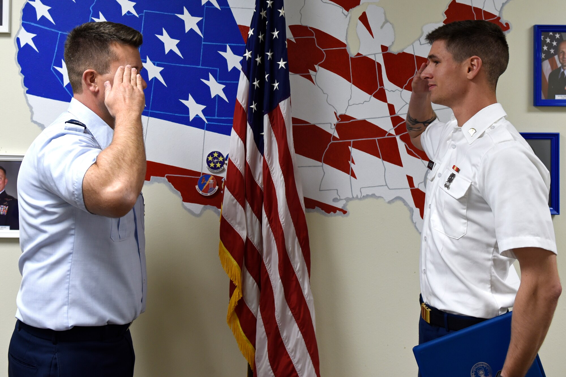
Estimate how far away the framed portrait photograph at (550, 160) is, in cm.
185.5
